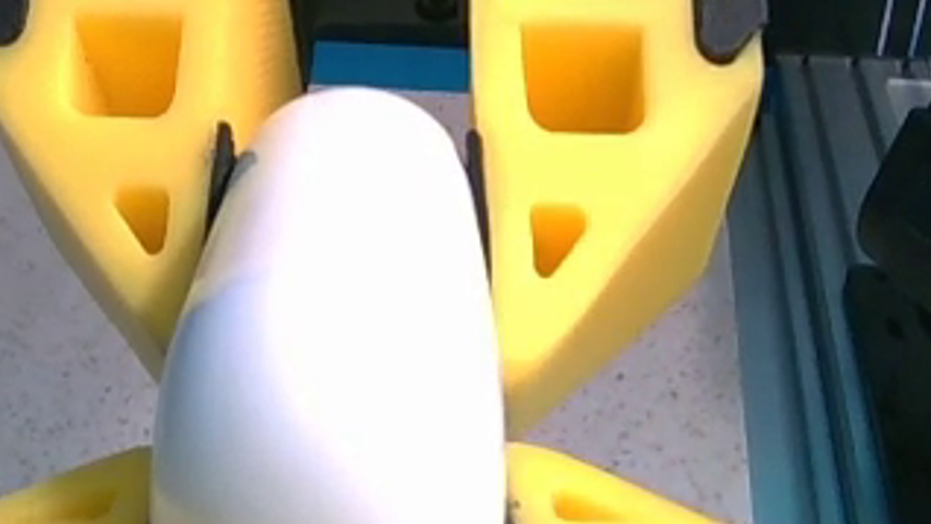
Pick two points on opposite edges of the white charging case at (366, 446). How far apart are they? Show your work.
Physical size ≈ 2.0 cm
Edge pixels: (153, 446), (505, 446)
Apparent size = 505 - 153 = 352 px
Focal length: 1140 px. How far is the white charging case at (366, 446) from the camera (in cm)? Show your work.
Depth = focal length × physical size / apparent size = 1140 × 2.0 / 352 = 6.5 cm
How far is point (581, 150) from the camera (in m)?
0.095
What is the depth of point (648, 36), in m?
0.097
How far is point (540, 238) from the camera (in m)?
0.096
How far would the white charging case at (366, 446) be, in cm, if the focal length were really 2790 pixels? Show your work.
Depth = focal length × physical size / apparent size = 2790 × 2.0 / 352 = 15.9 cm
